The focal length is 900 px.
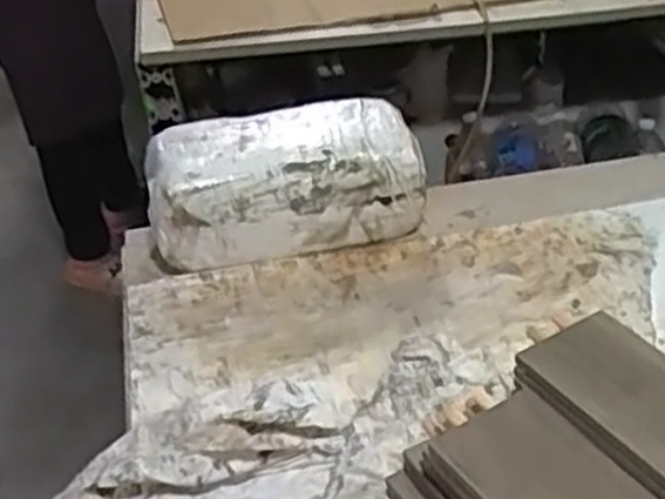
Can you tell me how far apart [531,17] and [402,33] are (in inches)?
8.25

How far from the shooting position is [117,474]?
1.974 feet

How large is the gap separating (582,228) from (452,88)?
1.071m

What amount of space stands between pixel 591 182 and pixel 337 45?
62.6 cm

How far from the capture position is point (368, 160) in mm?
826

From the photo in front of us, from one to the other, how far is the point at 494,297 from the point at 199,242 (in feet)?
0.887

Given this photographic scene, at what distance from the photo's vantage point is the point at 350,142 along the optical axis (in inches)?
32.80

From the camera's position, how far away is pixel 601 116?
181.5 centimetres

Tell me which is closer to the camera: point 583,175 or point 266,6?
point 583,175

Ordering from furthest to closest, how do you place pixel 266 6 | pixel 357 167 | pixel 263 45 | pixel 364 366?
pixel 266 6 → pixel 263 45 → pixel 357 167 → pixel 364 366

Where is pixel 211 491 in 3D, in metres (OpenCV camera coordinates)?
(-0.079, 0.160, 0.598)

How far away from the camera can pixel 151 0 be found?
1.667 m

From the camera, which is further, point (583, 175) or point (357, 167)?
point (583, 175)

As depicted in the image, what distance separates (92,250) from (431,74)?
48.60 inches

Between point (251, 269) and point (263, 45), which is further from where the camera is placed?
point (263, 45)

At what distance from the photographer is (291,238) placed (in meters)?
0.843

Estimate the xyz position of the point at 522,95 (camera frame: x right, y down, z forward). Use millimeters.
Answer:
(405, -328, 1890)

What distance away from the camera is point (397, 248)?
862 mm

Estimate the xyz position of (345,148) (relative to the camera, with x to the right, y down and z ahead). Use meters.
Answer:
(0.013, -0.092, 0.824)

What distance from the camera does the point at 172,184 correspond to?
80.4 centimetres

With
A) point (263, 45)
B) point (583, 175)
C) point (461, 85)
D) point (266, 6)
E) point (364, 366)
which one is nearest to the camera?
point (364, 366)

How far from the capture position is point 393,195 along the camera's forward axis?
0.840 meters

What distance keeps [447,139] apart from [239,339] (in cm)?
119.7
